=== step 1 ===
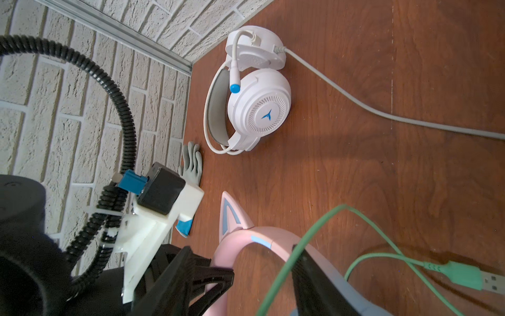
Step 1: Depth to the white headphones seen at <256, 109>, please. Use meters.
The camera is 0.239m from the white headphones seen at <256, 109>.
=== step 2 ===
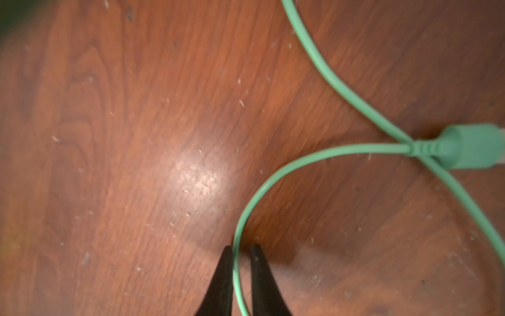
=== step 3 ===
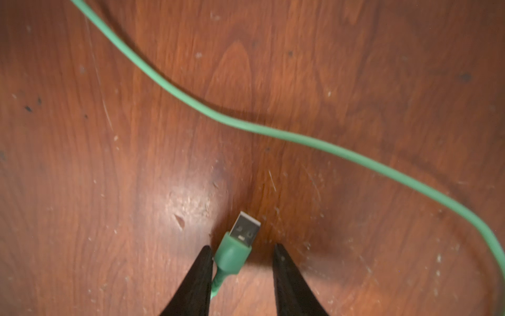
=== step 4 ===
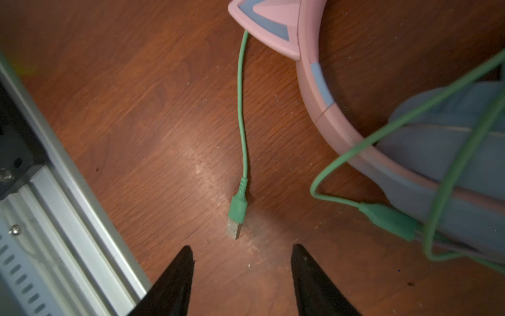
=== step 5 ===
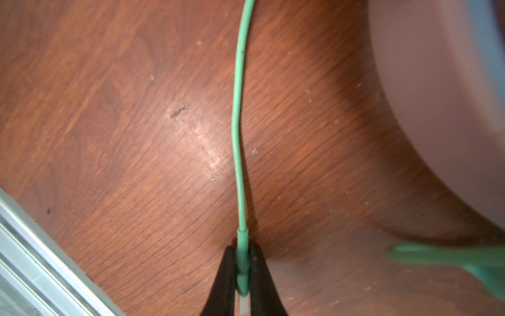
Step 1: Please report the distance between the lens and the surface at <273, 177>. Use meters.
Approximately 0.294m.
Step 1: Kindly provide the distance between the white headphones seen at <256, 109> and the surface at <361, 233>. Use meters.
About 0.185m.
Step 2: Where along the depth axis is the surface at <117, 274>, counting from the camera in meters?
Close to 0.118m.
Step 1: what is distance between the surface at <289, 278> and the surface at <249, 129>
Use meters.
Straight line: 0.205m.
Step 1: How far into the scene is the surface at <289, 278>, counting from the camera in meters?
About 0.250m from the camera.
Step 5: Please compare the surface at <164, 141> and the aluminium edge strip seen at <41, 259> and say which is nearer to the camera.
The surface at <164, 141> is nearer.
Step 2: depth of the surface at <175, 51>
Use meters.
Maybe 0.081m.
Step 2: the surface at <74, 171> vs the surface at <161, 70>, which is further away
I'd go with the surface at <74, 171>.
